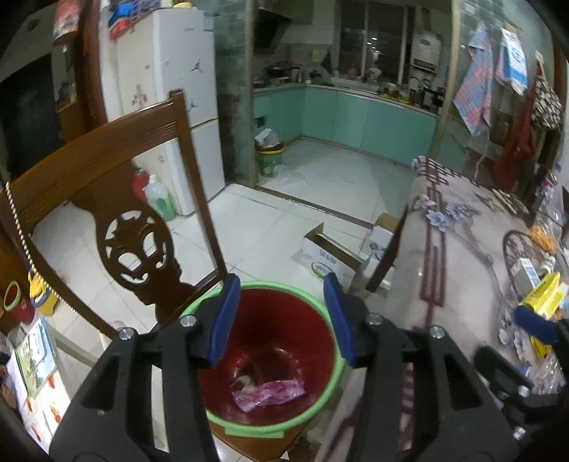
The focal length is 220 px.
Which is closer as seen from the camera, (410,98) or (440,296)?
(440,296)

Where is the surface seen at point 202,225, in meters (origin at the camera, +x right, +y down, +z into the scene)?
(-0.187, 0.005, 0.481)

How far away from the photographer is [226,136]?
162.2 centimetres

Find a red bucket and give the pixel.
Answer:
(256, 426)

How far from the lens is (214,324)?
3.00 inches

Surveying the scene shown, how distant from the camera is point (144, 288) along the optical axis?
37.5cm

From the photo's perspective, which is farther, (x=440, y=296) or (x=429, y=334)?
(x=440, y=296)

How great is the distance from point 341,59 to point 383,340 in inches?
131.45

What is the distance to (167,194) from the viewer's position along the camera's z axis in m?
1.375

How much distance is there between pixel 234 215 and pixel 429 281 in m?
1.389

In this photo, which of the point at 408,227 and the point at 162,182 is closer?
the point at 408,227

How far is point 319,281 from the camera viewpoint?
112.0 cm

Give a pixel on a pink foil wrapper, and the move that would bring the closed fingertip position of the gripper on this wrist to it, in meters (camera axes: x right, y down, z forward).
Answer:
(270,391), offset (-0.024, 0.280, 0.193)

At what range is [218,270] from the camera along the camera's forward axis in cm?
55.6

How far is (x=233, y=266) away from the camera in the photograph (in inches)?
46.91

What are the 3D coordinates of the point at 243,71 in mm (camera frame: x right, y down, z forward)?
(-272, -1022, 1199)

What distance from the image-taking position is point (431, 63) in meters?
1.683

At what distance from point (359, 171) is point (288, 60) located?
2.093 m

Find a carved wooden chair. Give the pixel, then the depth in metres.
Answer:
[106, 170], 0.265 metres

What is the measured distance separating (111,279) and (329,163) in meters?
2.175
